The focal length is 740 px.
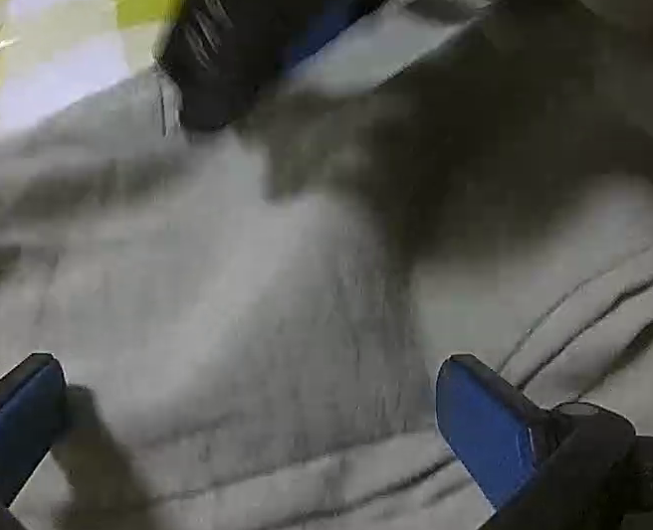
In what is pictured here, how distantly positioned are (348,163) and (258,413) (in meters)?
0.064

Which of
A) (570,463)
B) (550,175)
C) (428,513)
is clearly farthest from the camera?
(550,175)

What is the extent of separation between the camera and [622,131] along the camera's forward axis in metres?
0.167

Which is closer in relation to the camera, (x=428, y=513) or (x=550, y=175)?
(x=428, y=513)

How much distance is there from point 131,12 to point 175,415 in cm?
19.7

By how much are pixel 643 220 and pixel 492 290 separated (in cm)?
3.8

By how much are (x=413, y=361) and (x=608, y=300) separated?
0.144ft

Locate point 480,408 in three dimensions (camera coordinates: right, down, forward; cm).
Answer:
(2.6, 2.4, 12.0)

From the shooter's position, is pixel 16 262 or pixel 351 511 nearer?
pixel 351 511

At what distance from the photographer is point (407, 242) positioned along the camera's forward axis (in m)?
0.173

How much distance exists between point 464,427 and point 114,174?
0.120 m

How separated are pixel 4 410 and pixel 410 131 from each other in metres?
0.117

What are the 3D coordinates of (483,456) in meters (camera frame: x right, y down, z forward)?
(0.026, 0.032, 0.118)

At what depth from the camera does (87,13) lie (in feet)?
0.984

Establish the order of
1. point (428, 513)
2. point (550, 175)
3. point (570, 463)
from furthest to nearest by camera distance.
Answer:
point (550, 175) > point (428, 513) > point (570, 463)

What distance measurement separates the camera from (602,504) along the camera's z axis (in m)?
0.081

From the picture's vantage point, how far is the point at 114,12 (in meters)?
0.294

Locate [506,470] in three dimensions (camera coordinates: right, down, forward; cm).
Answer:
(2.8, 3.2, 11.0)

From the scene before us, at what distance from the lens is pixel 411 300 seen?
168 millimetres

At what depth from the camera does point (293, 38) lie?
0.143 metres

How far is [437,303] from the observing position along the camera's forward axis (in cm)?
16.7

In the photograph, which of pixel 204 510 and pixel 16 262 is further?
pixel 16 262

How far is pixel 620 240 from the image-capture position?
0.155 meters
